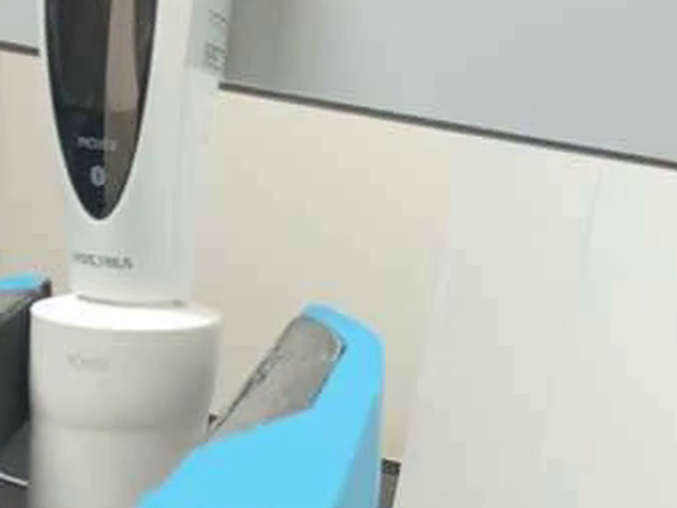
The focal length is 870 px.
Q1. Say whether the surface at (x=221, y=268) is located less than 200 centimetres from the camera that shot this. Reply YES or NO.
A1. YES.

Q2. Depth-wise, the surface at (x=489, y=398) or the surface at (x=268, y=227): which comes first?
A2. The surface at (x=489, y=398).

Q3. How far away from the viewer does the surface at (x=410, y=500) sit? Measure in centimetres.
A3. 49.5 centimetres.

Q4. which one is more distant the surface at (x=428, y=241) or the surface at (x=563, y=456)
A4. The surface at (x=428, y=241).

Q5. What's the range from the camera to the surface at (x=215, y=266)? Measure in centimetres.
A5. 105.6 centimetres.

